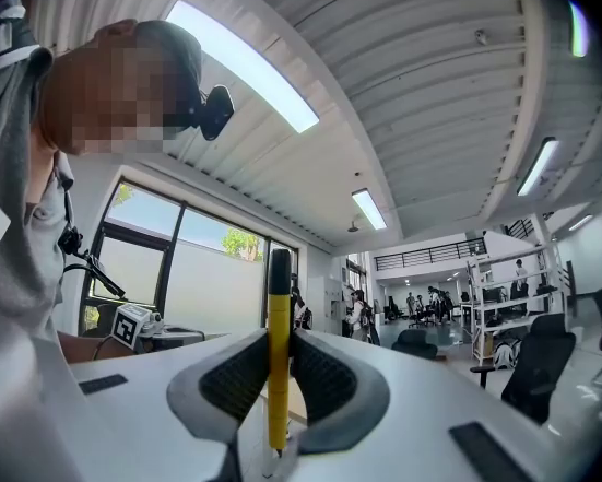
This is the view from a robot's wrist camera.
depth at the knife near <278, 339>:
0.10m
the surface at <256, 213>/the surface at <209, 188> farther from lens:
The surface at <256, 213>
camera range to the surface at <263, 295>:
2.92m
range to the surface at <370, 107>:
1.27m
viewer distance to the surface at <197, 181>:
1.89m
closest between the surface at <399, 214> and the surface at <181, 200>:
The surface at <181, 200>
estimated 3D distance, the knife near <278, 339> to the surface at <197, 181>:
2.41m
